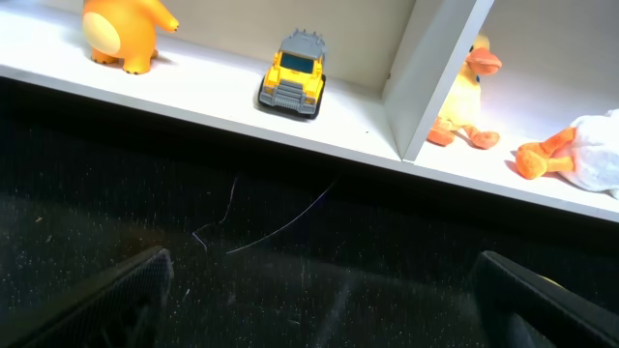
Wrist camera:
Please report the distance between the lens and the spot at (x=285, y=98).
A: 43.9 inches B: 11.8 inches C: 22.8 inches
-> B
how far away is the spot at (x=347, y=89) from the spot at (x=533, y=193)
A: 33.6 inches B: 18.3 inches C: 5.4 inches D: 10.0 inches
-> D
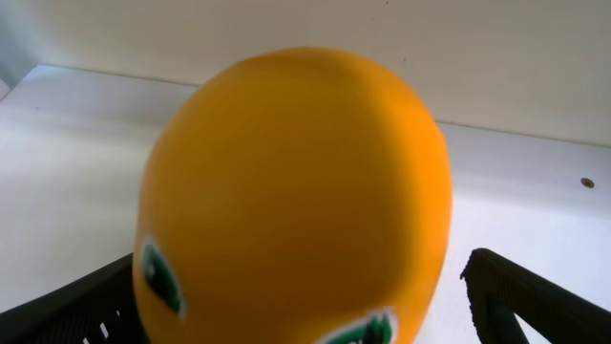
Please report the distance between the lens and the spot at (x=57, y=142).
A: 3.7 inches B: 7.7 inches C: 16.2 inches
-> B
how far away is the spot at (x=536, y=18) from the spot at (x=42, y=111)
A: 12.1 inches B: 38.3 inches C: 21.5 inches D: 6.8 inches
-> A
